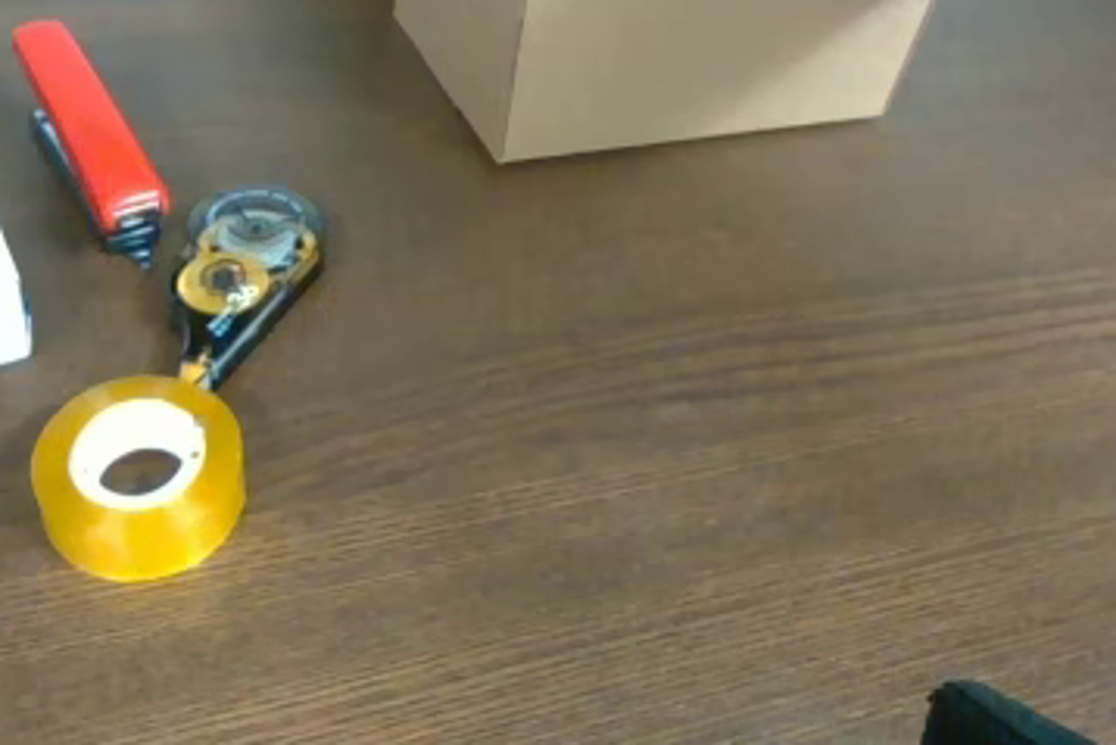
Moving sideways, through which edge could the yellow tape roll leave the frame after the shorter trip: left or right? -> Left.
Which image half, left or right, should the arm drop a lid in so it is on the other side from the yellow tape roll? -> Right.
